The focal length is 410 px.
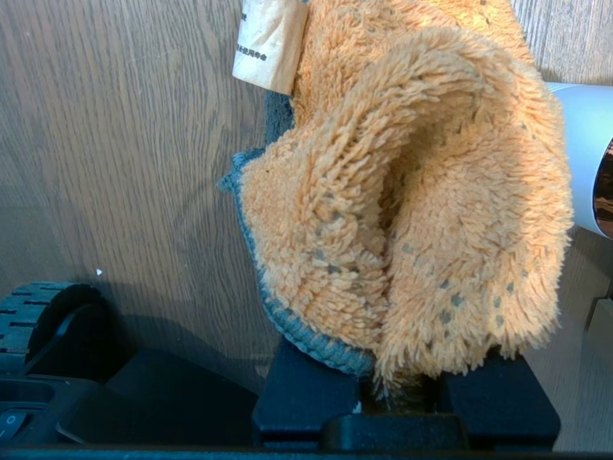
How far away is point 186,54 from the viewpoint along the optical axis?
37.9cm

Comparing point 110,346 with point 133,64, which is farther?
point 110,346

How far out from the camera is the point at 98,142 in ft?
1.41

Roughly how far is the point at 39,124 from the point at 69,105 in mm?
40

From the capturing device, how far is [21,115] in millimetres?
428

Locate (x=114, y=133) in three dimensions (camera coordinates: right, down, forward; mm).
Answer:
(-186, -95, 423)

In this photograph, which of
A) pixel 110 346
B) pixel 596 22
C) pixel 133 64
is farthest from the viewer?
pixel 110 346

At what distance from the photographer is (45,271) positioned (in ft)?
1.66

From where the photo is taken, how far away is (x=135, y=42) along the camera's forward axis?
38.2cm

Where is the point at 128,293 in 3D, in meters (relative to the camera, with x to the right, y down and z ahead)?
(-0.208, 0.075, 0.505)

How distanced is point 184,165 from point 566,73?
367mm

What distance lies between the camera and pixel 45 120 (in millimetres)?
427

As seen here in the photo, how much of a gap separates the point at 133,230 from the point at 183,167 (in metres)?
0.10

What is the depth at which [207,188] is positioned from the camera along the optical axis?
43.3cm

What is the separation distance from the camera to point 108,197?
1.492 feet

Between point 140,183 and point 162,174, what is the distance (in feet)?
0.09

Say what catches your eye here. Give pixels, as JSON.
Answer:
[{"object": "cloth", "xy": [411, 210]}, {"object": "small pale tag", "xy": [267, 44]}]

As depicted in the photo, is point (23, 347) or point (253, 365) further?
point (253, 365)
